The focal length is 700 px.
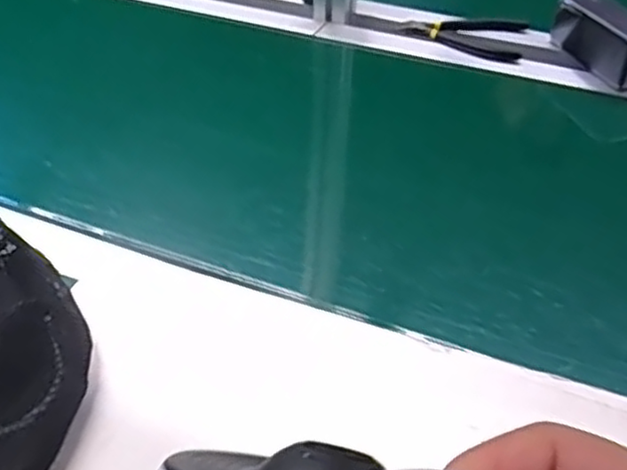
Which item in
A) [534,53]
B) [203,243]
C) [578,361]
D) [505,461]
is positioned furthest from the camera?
[534,53]

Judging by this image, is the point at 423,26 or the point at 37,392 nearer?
the point at 37,392

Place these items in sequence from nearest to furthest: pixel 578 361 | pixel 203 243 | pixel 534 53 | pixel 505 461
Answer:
pixel 505 461
pixel 578 361
pixel 203 243
pixel 534 53

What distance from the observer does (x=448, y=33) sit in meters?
0.809

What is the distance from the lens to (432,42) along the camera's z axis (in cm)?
79.4

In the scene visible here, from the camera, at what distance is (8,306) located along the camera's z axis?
383 mm

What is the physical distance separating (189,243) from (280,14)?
16.93 inches

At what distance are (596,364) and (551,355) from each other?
0.089 feet

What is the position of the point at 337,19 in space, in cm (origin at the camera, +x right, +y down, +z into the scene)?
(2.9, -25.4, 83.0)

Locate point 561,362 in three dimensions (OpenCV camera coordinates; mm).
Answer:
(157, 81, 444)

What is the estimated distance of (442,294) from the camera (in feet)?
1.582

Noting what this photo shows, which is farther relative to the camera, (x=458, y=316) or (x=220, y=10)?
(x=220, y=10)

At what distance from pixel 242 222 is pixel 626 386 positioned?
11.27 inches

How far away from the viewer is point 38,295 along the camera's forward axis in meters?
0.393

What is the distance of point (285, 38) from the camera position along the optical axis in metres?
0.824

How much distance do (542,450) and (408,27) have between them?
2.333ft

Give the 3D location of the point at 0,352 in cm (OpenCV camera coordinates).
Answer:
(-16.5, 6.2, 37.0)

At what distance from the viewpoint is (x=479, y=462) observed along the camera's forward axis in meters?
0.168

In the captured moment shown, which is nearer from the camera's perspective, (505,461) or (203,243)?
(505,461)

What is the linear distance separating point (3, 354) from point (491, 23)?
0.655 meters

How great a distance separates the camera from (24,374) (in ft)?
1.223

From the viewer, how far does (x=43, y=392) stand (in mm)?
378

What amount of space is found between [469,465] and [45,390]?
282mm
